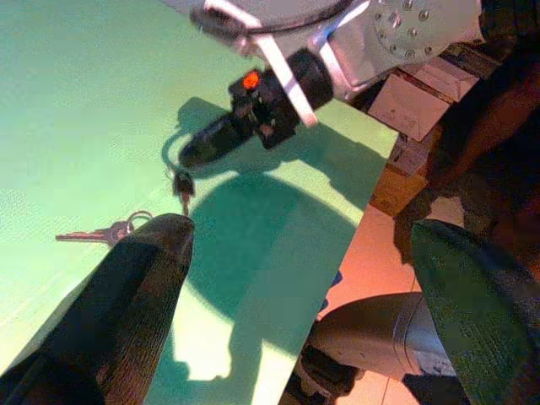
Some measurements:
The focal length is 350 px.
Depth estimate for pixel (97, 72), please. 35.2 cm.
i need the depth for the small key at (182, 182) 29.8 cm.
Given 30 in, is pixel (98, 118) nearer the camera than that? Yes.
